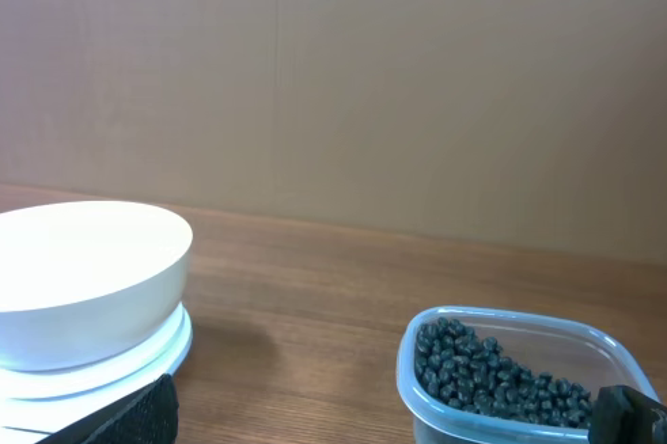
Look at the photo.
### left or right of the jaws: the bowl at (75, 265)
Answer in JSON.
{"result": "left"}

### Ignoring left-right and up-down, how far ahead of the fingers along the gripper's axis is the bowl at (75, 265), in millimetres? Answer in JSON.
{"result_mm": 256}

